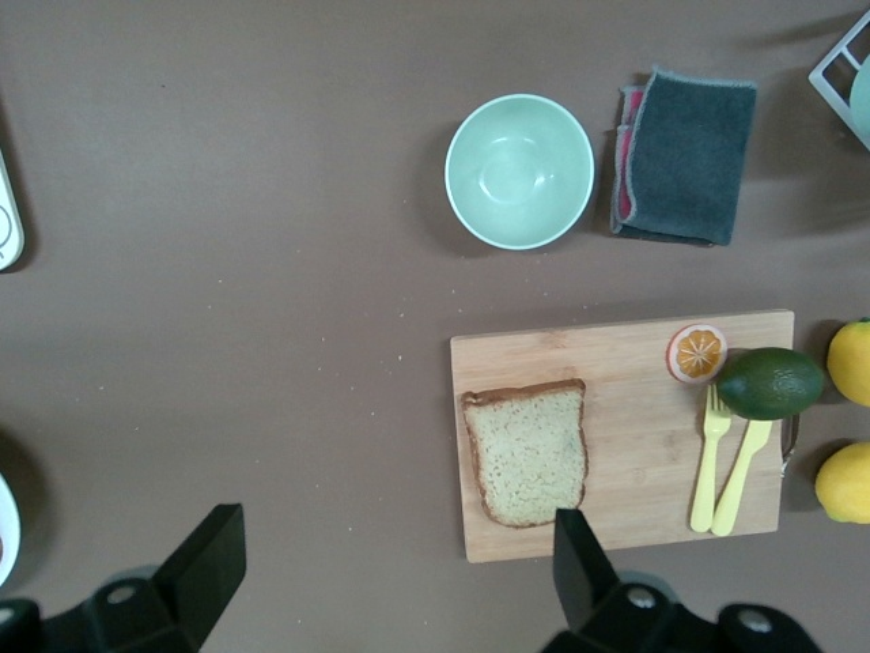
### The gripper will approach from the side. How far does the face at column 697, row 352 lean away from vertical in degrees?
88°

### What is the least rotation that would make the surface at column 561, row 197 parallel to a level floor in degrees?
54°

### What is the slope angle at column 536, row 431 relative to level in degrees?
2°

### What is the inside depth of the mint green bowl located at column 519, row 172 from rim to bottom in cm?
4.2 cm

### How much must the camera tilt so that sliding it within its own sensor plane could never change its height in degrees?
12°

